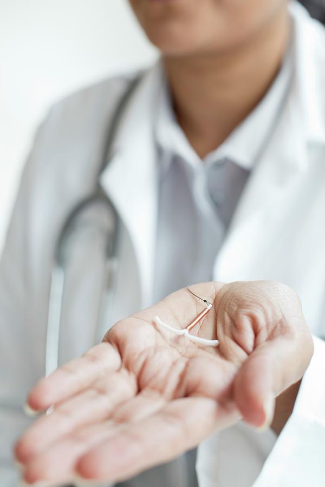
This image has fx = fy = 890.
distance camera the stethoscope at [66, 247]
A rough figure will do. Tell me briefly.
It's about 91 centimetres away.
